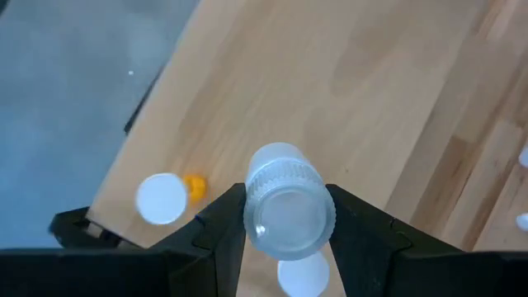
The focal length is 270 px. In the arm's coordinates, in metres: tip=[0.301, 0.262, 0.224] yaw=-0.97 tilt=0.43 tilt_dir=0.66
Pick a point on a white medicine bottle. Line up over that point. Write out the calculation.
White medicine bottle: at (287, 205)
Where the gripper would land: (290, 197)
Offset right in the image ~ -0.002 m
Offset up in the image ~ -0.001 m
Image right, in the arm's axes = (cos(yaw), sin(yaw)) = (cos(-0.97), sin(-0.97)) = (0.565, -0.825)
Image up, in the arm's axes = (-sin(yaw), cos(yaw)) = (0.825, 0.565)
Move = offset right * image right + offset up * image up = -0.002 * (0.565, -0.825) + (-0.001) * (0.825, 0.565) = (-0.002, 0.001) m
Goal = tip + move = (0.301, 0.262) + (-0.002, 0.001) = (0.299, 0.263) m
Length of the move = sqrt((-0.002)**2 + 0.001**2) = 0.002 m
Lined up before moving (within 0.02 m)? 0.002 < 0.02, so yes
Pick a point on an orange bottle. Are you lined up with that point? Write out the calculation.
Orange bottle: at (163, 198)
Where the gripper would land: (290, 197)
Offset right in the image ~ -0.064 m
Offset up in the image ~ -0.003 m
Image right, in the arm's axes = (cos(yaw), sin(yaw)) = (cos(-0.97), sin(-0.97)) = (0.565, -0.825)
Image up, in the arm's axes = (-sin(yaw), cos(yaw)) = (0.825, 0.565)
Move = offset right * image right + offset up * image up = -0.064 * (0.565, -0.825) + (-0.003) * (0.825, 0.565) = (-0.039, 0.051) m
Goal = tip + move = (0.301, 0.262) + (-0.039, 0.051) = (0.262, 0.313) m
Length of the move = sqrt((-0.039)**2 + 0.051**2) = 0.064 m
Lined up (within 0.02 m)? 0.064 >= 0.02, so no
